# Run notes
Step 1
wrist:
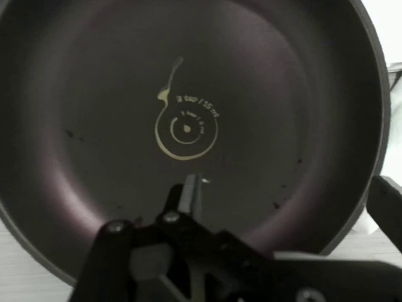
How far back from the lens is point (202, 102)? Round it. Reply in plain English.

From the lens, point (202, 102) is about 28 centimeters away.

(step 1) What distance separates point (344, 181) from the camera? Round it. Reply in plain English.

The depth at point (344, 181) is 26 centimeters.

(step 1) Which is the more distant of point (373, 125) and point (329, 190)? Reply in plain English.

Measured from the camera, the farther of point (373, 125) and point (329, 190) is point (329, 190).

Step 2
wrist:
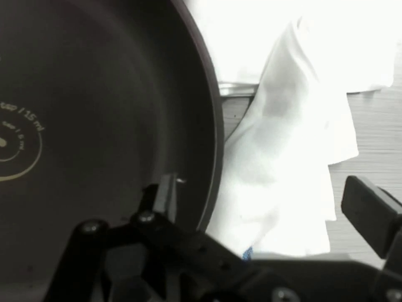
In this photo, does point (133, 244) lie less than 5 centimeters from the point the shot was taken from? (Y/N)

N.

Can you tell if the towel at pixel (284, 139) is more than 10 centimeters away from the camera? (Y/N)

Y.

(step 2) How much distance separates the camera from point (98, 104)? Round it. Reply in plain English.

The distance from the camera to point (98, 104) comes out to 25 centimeters.

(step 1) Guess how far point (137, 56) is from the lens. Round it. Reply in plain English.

The camera sees point (137, 56) at a depth of 27 centimeters.

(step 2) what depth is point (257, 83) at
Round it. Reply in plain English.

Relative to the camera, point (257, 83) sits at a depth of 25 centimeters.

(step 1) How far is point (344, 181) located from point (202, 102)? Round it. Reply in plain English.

The vector from point (344, 181) to point (202, 102) has a length of 14 centimeters.

